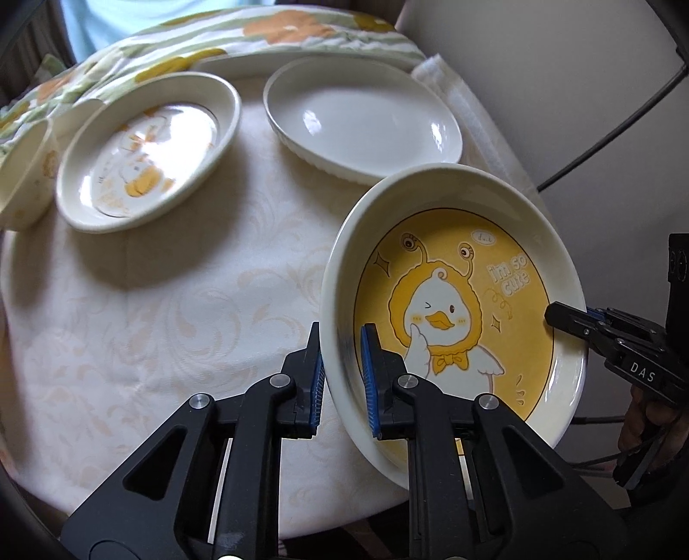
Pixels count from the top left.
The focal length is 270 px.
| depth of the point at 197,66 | 167 mm. |
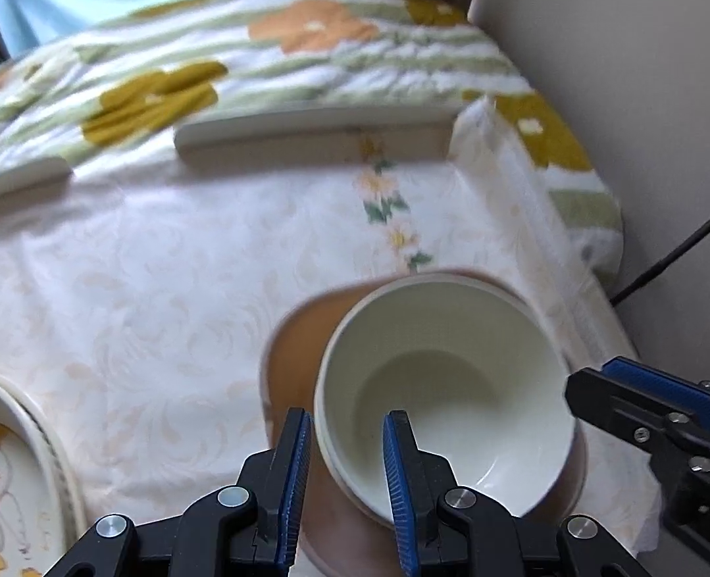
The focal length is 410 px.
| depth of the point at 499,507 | 69 mm. |
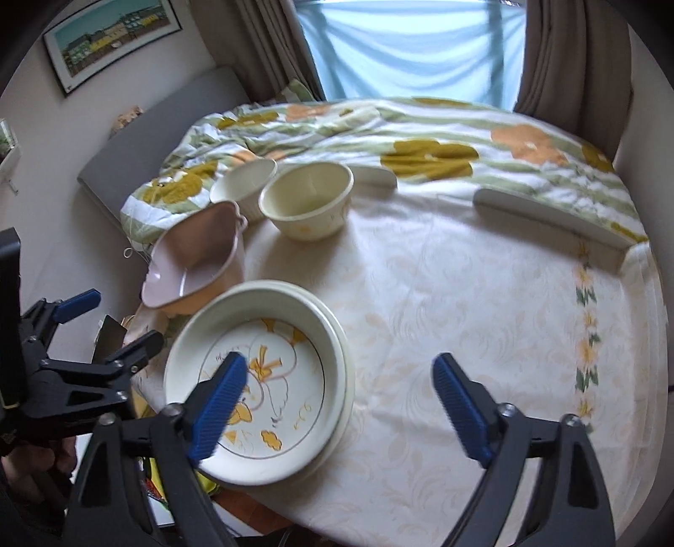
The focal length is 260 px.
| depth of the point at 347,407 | 168 mm. |
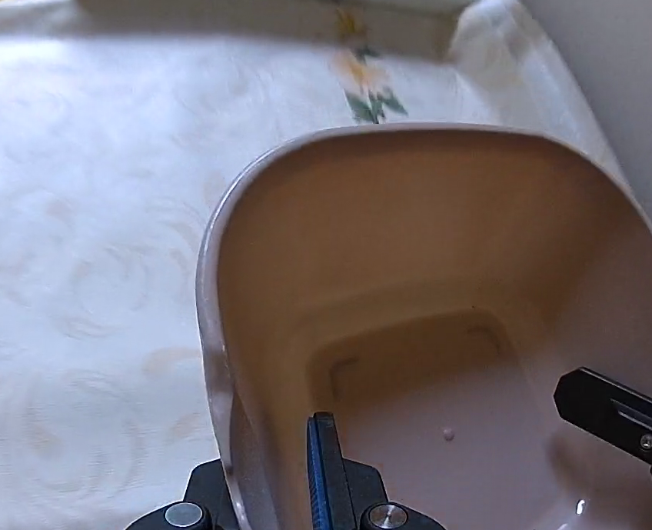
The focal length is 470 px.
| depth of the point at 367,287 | 148 mm. |
